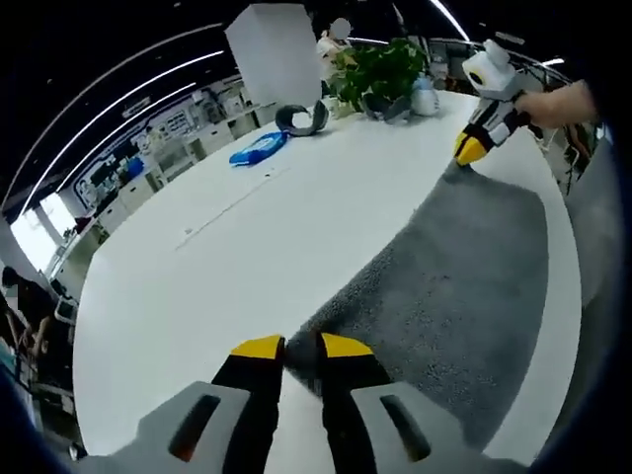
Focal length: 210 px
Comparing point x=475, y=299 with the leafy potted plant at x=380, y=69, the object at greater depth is the leafy potted plant at x=380, y=69.
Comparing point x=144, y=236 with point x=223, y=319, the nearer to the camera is point x=223, y=319.
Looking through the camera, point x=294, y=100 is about 256.8 cm away.
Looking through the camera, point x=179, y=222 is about 40.5 cm away.
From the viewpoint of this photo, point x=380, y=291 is 15.6 cm away.
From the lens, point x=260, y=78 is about 260.1 cm away.
